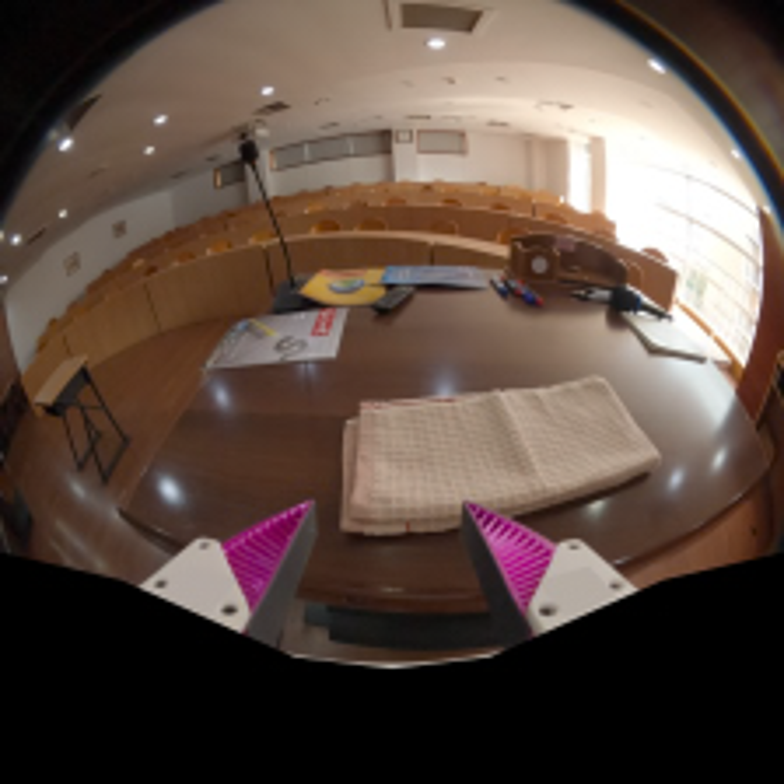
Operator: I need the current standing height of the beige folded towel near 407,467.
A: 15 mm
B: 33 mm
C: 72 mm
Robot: B
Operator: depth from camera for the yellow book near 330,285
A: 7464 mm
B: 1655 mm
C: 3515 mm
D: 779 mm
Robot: D
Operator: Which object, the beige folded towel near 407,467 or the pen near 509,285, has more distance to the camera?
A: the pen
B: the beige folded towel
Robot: A
